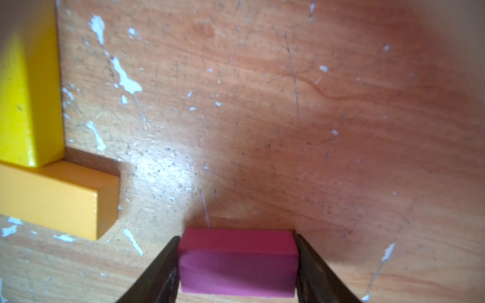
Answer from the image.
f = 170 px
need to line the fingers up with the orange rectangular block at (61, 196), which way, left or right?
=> left
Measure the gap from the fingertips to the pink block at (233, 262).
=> approx. 1.2 centimetres
